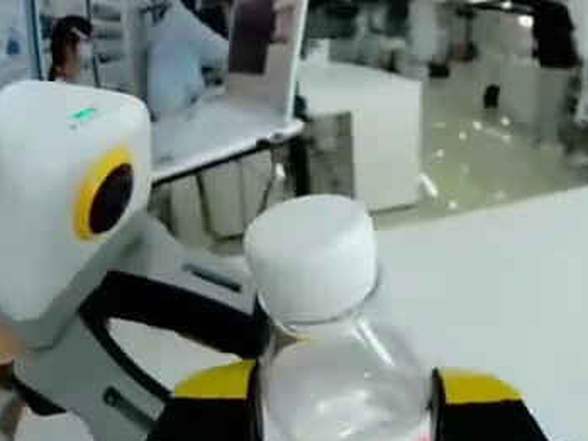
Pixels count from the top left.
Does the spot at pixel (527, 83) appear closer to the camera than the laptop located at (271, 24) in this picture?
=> no
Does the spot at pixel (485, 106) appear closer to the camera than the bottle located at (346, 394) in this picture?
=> no
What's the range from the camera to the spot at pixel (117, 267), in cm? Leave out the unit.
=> 12.6
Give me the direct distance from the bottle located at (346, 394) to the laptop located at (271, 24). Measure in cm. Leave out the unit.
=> 53.1
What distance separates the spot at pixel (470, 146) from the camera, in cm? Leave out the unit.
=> 282.6
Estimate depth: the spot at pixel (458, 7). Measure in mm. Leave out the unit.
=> 3480
